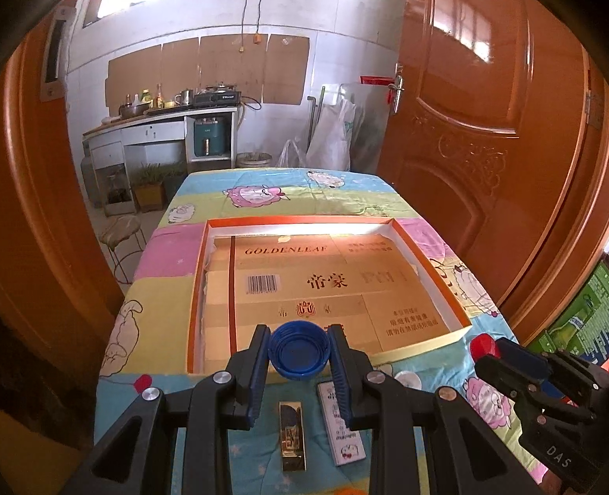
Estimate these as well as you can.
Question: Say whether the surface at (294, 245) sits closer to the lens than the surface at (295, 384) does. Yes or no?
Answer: no

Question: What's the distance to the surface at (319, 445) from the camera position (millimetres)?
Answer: 146 mm or so.

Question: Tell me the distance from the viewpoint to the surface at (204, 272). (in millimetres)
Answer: Roughly 272 mm from the viewpoint.

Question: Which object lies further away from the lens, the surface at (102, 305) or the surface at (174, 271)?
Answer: That's the surface at (174, 271).

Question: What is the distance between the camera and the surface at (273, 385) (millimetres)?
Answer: I'd say 186 mm.

